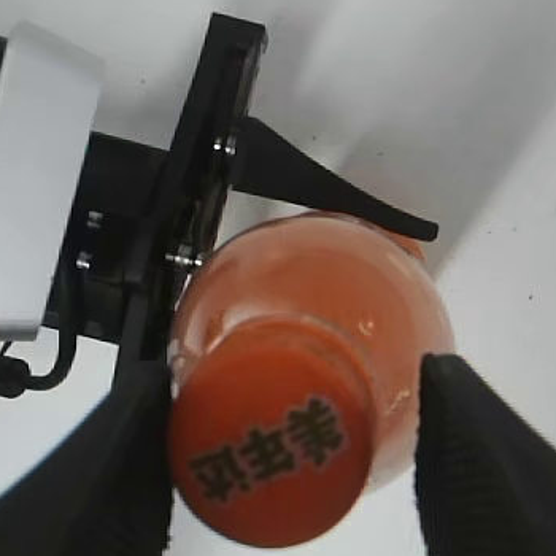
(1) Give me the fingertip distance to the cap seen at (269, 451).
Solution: 0.017 metres.
